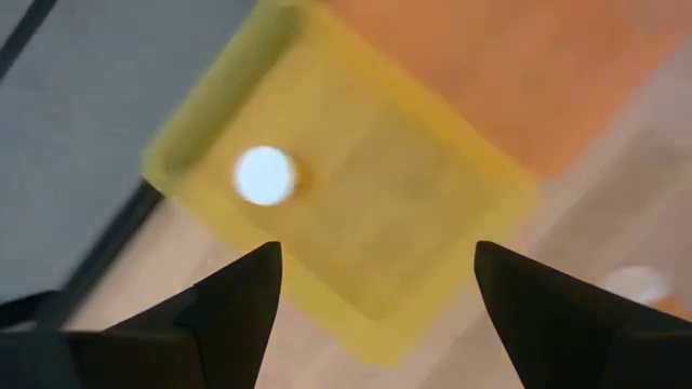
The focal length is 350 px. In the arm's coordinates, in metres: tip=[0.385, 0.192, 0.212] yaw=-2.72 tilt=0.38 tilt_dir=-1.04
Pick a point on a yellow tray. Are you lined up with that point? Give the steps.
Yellow tray: at (357, 205)
Going straight down, the gripper lands at: (371, 225)
Gap right in the image ≈ -0.013 m
Gap up in the image ≈ 0.018 m
Image right, in the arm's axes = (cos(yaw), sin(yaw)) = (cos(-2.72), sin(-2.72)) = (-0.912, -0.409)
Image up, in the arm's axes = (-sin(yaw), cos(yaw)) = (0.409, -0.912)
Move = gap right · image right + gap up · image up = -0.013 · (-0.912, -0.409) + 0.018 · (0.409, -0.912) = (0.019, -0.011) m
New position = tip + move = (0.385, 0.192) + (0.019, -0.011) = (0.404, 0.181) m
Length of the move = √(0.019² + (-0.011)²) = 0.022 m
Lined up (within 0.02 m)? 0.022 ≥ 0.02, so no
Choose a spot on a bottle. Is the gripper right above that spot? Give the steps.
Bottle: at (266, 176)
Going straight down, the gripper lands at: (371, 225)
Gap right in the image ≈ -0.079 m
Gap up in the image ≈ 0.040 m
Image right, in the arm's axes = (cos(yaw), sin(yaw)) = (cos(-2.72), sin(-2.72)) = (-0.912, -0.409)
Image up, in the arm's axes = (-sin(yaw), cos(yaw)) = (0.409, -0.912)
Move = gap right · image right + gap up · image up = -0.079 · (-0.912, -0.409) + 0.040 · (0.409, -0.912) = (0.088, -0.004) m
New position = tip + move = (0.385, 0.192) + (0.088, -0.004) = (0.473, 0.188) m
Length of the move = √(0.088² + (-0.004)²) = 0.088 m
Lined up (within 0.02 m)? 0.088 ≥ 0.02, so no
